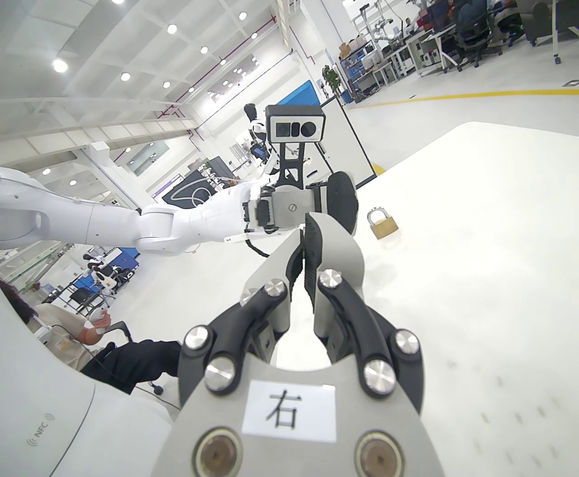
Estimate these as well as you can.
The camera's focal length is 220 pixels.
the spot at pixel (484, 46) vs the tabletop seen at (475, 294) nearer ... the tabletop seen at (475, 294)
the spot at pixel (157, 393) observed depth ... 1.62m
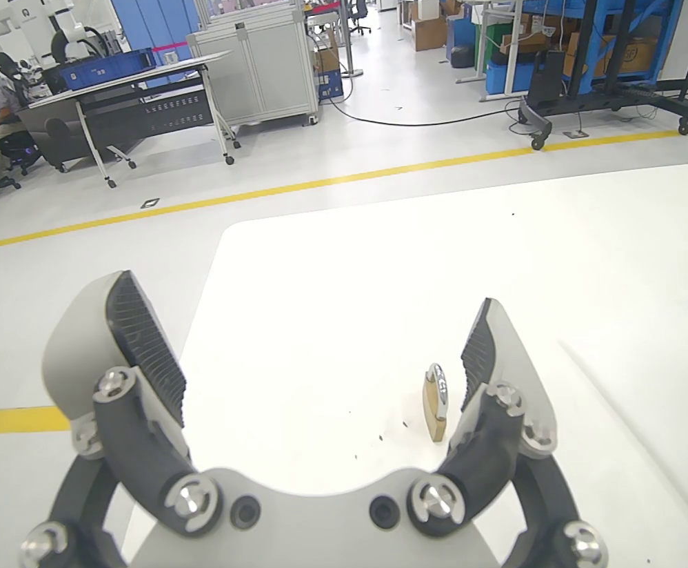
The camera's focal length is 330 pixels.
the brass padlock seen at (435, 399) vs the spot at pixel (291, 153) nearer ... the brass padlock seen at (435, 399)
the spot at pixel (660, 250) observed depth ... 0.37m
